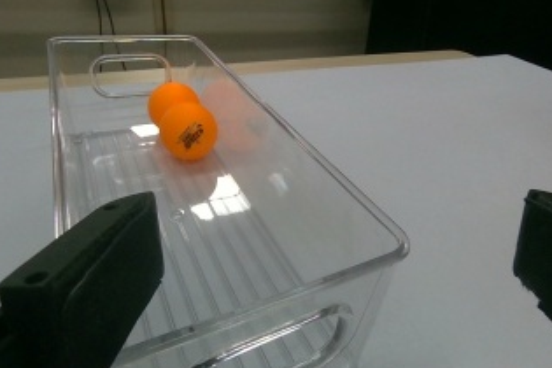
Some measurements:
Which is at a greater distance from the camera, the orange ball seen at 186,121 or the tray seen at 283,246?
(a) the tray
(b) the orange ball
(b) the orange ball
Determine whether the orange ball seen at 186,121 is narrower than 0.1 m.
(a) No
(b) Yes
(b) Yes
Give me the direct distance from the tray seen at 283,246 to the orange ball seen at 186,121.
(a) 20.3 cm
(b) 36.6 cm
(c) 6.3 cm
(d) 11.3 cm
(d) 11.3 cm
